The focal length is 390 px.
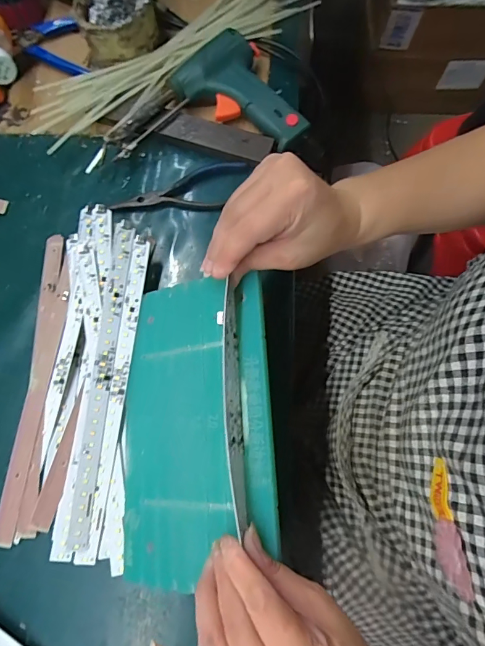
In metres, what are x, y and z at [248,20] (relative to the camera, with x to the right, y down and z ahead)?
(0.006, -0.341, 0.443)

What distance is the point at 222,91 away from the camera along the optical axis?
1.326ft

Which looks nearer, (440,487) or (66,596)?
(440,487)

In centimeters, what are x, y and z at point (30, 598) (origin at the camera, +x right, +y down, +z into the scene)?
(-17.6, 22.9, 32.2)

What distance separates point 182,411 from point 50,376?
0.457 feet

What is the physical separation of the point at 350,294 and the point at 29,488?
423mm

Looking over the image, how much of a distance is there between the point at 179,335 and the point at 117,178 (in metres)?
0.206

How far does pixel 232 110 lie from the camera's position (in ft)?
1.325

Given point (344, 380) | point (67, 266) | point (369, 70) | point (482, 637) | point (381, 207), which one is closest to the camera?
point (482, 637)

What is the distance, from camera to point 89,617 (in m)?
0.318

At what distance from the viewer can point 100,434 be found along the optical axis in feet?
1.119

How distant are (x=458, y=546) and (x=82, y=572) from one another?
0.283 metres

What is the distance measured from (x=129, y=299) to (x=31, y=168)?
0.688ft

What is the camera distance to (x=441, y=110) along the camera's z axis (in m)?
1.201

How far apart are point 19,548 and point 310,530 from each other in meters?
0.281

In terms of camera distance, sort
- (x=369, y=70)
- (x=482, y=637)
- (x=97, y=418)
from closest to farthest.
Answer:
(x=482, y=637) → (x=97, y=418) → (x=369, y=70)

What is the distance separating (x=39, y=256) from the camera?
405 millimetres

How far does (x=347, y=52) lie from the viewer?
1.026 metres

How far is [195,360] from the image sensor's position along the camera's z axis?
32.2 cm

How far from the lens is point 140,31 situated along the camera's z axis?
40.2cm

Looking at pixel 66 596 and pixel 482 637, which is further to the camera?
pixel 66 596

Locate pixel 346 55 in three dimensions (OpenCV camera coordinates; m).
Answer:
(0.269, -0.696, 1.028)

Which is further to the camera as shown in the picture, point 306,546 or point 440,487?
point 306,546
